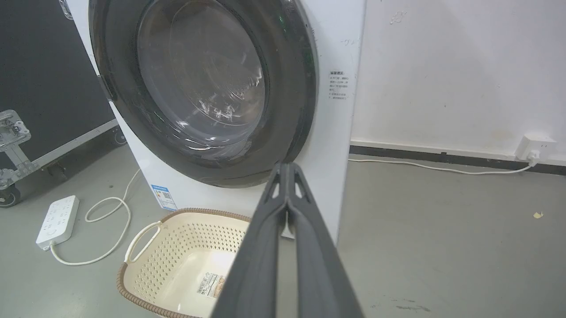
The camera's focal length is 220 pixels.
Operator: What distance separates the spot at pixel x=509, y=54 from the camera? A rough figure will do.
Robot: approximately 67 cm
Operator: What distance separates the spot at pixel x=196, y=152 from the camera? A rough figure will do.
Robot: approximately 53 cm
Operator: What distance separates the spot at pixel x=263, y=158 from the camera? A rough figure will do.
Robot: approximately 46 cm
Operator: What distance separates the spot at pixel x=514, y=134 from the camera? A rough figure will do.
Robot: approximately 80 cm
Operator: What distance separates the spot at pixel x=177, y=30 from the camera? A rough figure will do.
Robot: approximately 43 cm
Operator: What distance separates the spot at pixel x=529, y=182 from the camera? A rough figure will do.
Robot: approximately 81 cm
